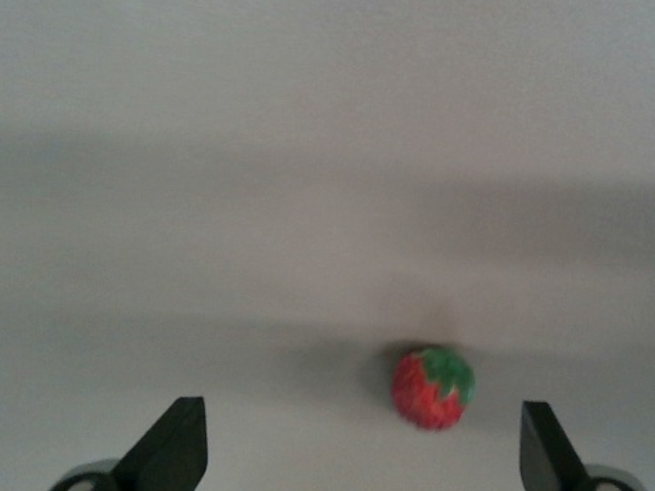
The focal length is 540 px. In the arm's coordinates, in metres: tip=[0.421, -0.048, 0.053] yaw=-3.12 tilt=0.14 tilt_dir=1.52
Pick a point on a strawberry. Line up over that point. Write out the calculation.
Strawberry: pixel (432, 387)
Going straight down, the gripper lands at: (377, 320)
Error right in the picture ~ 0.022 m
Error up in the picture ~ -0.021 m
Picture right, in the arm's axes = (cos(yaw), sin(yaw)) = (cos(-3.12), sin(-3.12)) = (-1.000, -0.022)
Picture up, in the arm's axes = (-sin(yaw), cos(yaw)) = (0.022, -1.000)
Move = error right * picture right + error up * picture up = 0.022 * (-1.000, -0.022) + (-0.021) * (0.022, -1.000) = (-0.022, 0.021) m
Target = tip + move = (0.421, -0.048) + (-0.022, 0.021) = (0.399, -0.027) m
Distance to move = sqrt((-0.022)**2 + 0.021**2) = 0.030 m
Lined up before the move (within 0.02 m)? 0.030 >= 0.02, so no
